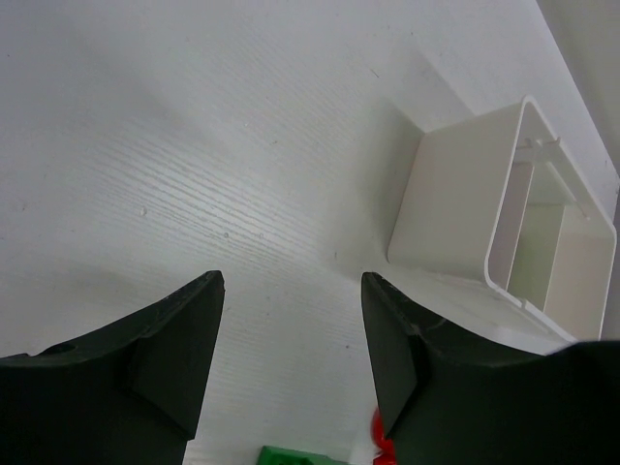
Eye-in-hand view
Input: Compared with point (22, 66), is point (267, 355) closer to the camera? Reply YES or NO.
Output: NO.
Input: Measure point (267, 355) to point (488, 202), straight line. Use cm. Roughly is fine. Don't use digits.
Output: Eighteen centimetres.
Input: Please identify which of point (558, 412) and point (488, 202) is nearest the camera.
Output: Point (558, 412).
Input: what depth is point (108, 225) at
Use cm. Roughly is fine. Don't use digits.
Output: Nineteen centimetres.
